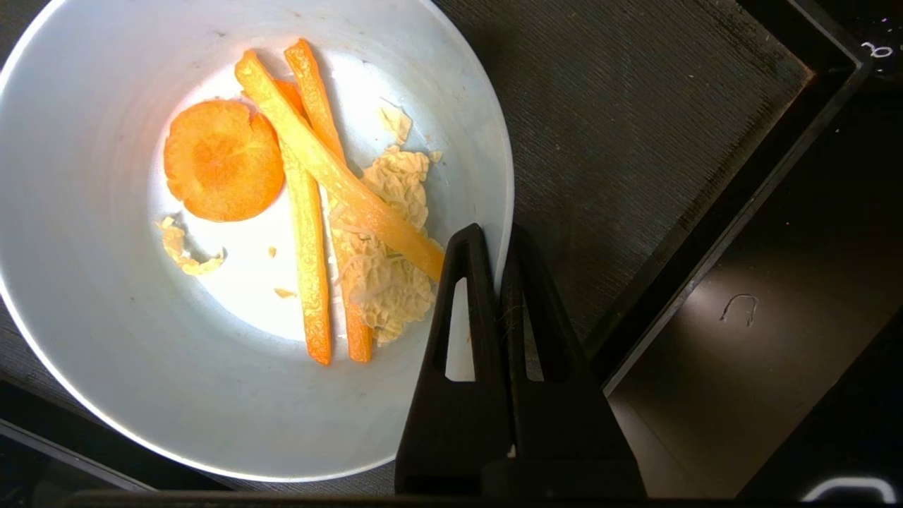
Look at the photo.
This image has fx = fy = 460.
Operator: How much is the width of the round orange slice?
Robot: 0.035 meters
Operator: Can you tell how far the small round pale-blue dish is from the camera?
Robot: 0.131 meters
